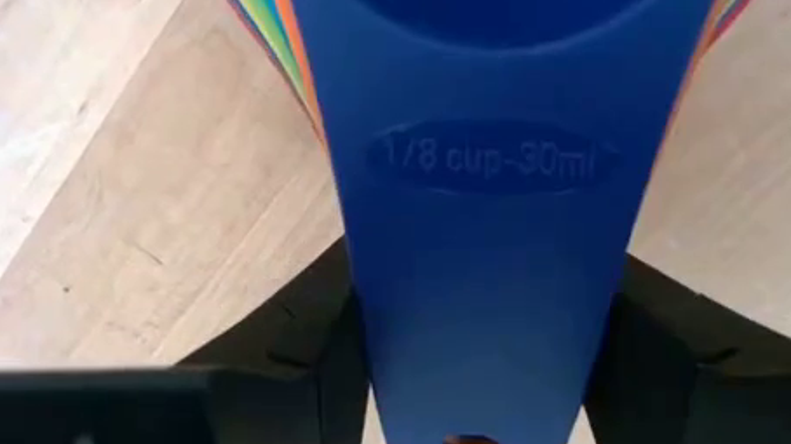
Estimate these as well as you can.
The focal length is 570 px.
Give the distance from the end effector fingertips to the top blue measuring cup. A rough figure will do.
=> 5 cm
